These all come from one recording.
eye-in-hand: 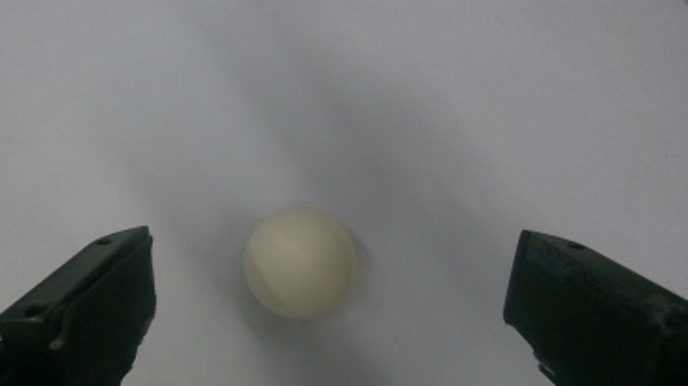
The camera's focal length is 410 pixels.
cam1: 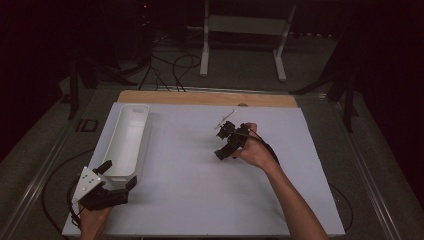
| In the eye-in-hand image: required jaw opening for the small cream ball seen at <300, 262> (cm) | 3.9 |
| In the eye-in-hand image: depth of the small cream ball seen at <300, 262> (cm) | 13.2 |
